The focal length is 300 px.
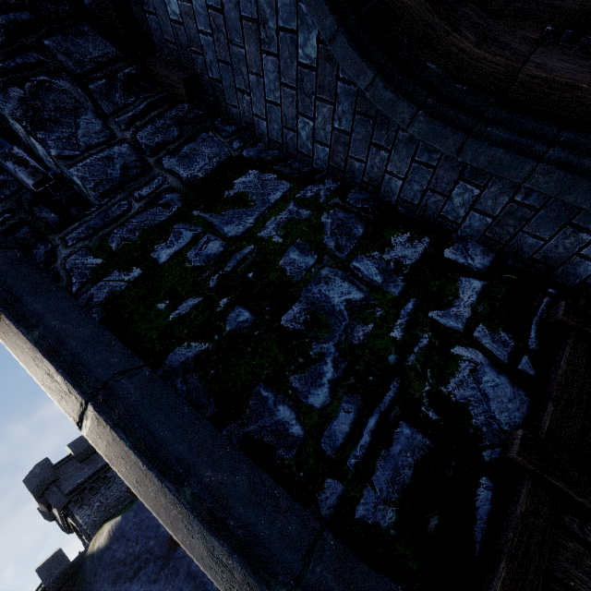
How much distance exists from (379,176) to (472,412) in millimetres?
1936

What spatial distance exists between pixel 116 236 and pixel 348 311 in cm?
199

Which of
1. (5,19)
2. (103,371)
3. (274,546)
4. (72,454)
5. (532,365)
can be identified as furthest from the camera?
(72,454)

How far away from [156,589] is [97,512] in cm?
873

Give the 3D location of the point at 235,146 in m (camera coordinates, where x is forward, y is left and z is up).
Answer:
(3.06, 0.62, 1.55)

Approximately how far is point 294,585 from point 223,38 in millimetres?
3716

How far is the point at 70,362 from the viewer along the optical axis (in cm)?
172

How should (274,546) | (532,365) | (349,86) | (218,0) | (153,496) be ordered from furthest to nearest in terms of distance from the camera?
(218,0) → (349,86) → (532,365) → (153,496) → (274,546)

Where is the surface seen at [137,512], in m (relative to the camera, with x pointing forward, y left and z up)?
(19.12, 10.25, -14.02)

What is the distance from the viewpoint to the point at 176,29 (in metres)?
2.77

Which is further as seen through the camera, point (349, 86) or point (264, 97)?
point (264, 97)

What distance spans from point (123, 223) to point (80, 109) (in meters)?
1.27

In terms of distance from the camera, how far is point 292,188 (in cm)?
279

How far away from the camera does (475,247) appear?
95.3 inches

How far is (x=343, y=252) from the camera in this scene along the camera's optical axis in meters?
2.40

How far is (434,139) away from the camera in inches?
71.9

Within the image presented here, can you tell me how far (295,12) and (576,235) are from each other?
8.01ft

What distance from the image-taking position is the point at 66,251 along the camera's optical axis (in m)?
2.35

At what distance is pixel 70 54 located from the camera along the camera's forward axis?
2.72 meters

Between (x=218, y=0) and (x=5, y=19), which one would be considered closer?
(x=218, y=0)

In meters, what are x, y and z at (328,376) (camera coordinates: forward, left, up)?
(1.90, -0.21, -0.52)

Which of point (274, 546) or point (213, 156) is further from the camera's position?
point (213, 156)

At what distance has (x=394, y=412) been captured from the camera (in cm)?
179
